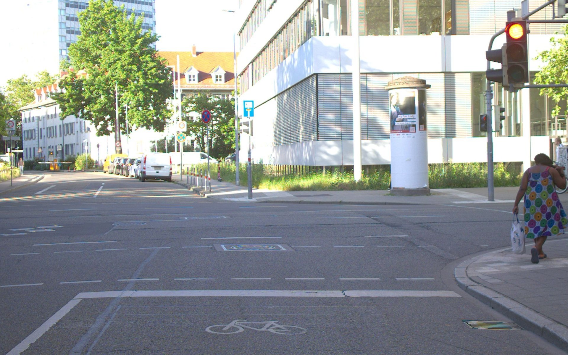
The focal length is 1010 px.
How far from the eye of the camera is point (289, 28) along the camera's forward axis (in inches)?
2354

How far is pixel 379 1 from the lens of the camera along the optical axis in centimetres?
5206

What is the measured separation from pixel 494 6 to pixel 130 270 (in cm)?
3740

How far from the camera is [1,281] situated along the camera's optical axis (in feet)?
43.6

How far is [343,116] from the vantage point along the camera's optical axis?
47.1m

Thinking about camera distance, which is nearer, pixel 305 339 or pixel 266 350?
pixel 266 350

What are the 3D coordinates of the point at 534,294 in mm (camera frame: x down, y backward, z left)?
(1296, -11001, -2734)

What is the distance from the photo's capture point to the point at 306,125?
54099mm

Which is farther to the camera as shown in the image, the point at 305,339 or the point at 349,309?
the point at 349,309

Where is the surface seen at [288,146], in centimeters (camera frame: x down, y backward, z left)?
(-165, -6183, -38)

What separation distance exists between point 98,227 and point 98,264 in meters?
7.64

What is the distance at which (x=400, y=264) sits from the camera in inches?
575

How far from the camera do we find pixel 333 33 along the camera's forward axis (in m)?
51.5

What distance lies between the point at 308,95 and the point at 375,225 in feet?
106

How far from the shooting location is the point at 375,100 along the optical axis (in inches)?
1863

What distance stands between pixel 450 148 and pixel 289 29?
16796 millimetres

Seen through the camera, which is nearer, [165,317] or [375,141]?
[165,317]

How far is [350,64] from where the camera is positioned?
4702 centimetres

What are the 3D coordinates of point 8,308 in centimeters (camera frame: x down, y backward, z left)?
(141, -1067, 288)

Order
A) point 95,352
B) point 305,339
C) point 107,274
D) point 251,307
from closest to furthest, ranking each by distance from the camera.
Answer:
1. point 95,352
2. point 305,339
3. point 251,307
4. point 107,274

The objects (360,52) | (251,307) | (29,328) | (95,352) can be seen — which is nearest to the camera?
(95,352)

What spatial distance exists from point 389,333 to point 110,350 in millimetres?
2510

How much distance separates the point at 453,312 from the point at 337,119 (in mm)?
36917
